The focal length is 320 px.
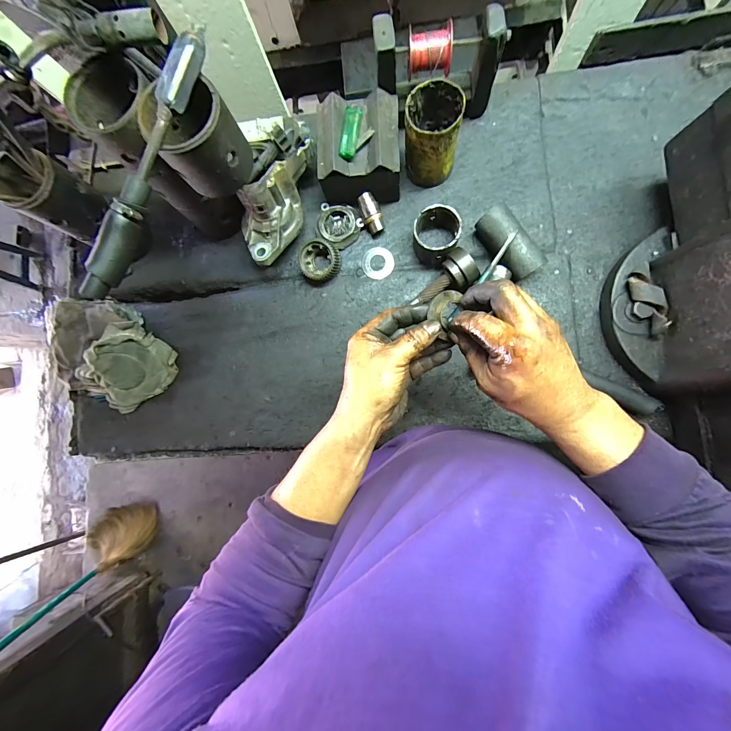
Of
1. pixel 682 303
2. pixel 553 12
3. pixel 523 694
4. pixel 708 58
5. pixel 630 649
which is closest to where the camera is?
pixel 523 694

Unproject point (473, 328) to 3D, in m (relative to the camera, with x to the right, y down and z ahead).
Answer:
(0.096, -0.033, 0.283)

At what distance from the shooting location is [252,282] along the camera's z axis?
0.55 meters

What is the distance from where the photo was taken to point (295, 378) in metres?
0.54

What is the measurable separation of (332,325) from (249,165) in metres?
0.24

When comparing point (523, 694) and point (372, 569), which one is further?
point (372, 569)

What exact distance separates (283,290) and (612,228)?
527mm

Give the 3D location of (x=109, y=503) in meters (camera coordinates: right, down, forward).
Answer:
(-1.117, 0.605, 1.388)

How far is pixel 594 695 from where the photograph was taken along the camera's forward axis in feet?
0.49

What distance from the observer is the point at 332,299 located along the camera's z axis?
528mm

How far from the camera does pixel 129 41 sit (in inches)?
12.59

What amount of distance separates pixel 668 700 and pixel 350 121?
60.2cm

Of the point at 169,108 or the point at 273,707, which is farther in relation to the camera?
the point at 169,108

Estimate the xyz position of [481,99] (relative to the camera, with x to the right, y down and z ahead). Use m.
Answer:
(0.178, -0.408, 0.488)

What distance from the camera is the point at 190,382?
568mm

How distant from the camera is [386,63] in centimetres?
42.2

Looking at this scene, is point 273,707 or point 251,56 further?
point 251,56

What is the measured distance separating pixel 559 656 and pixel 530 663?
0.03m

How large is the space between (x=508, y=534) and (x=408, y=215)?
477 mm

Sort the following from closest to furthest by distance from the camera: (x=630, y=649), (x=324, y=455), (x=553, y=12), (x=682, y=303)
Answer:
(x=630, y=649)
(x=324, y=455)
(x=682, y=303)
(x=553, y=12)

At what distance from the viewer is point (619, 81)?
497 millimetres

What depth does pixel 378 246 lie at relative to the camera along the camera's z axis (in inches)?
20.57

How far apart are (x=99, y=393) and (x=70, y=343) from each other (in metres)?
0.10
